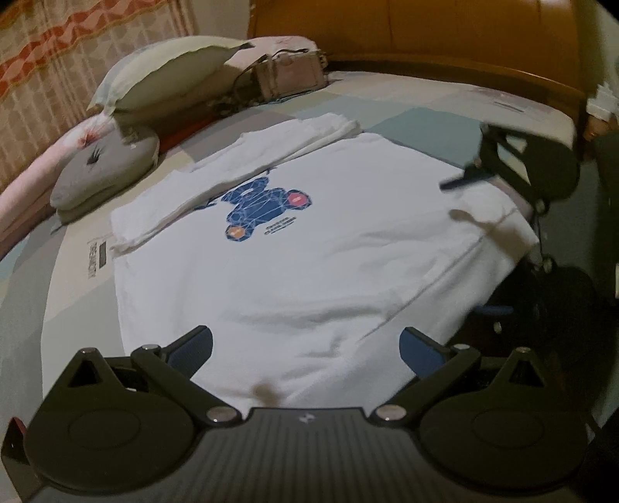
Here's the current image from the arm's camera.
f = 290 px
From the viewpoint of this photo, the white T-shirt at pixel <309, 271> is 25 cm away.
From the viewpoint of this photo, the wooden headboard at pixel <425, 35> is 63 cm away.
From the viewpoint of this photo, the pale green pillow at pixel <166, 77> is 58 cm away.
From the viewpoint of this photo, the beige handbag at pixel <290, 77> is 75 cm away.
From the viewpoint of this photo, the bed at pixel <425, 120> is 45 cm away.
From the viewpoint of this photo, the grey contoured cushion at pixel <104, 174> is 50 cm away.
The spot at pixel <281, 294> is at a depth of 24 cm.
